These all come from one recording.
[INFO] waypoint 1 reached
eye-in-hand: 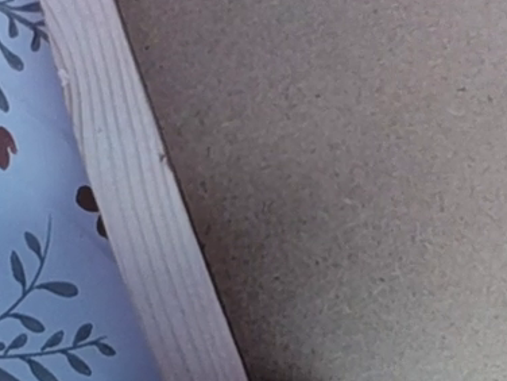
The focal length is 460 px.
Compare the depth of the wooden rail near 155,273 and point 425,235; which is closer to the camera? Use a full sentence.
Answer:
Out of the wooden rail near 155,273 and point 425,235, closest to the camera is the wooden rail near 155,273.
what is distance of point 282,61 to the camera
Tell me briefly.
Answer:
The distance from the camera to point 282,61 is 105 mm.
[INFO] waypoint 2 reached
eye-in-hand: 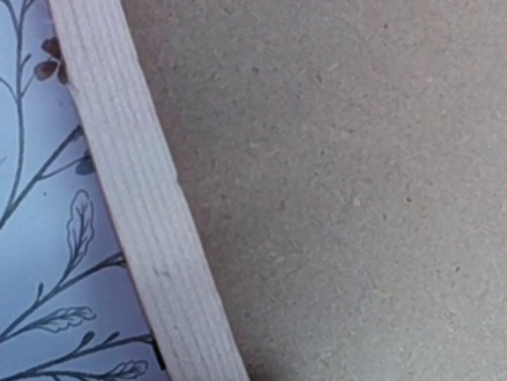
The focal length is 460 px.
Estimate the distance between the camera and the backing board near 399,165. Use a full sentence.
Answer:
Relative to the camera, the backing board near 399,165 sits at a depth of 128 mm.
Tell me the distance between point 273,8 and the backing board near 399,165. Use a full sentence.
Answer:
Between point 273,8 and the backing board near 399,165, the distance is 57 mm.
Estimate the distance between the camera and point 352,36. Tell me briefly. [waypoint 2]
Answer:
Point 352,36 sits 129 mm from the camera.
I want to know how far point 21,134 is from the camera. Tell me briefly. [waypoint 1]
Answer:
The picture puts point 21,134 at a depth of 98 mm.
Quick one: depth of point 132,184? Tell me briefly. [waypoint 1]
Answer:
From the lens, point 132,184 is about 87 mm away.
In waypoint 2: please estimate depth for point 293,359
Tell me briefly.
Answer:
From the lens, point 293,359 is about 111 mm away.
